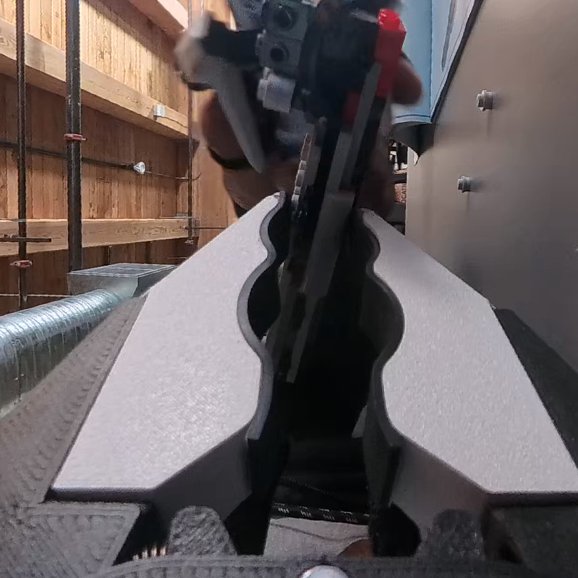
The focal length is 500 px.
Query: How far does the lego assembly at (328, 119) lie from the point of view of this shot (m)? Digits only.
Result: 0.120
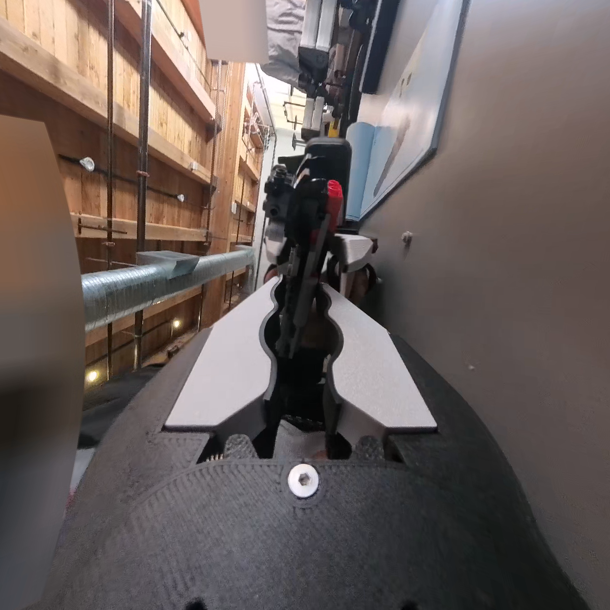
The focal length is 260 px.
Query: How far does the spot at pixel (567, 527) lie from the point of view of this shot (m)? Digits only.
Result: 0.061
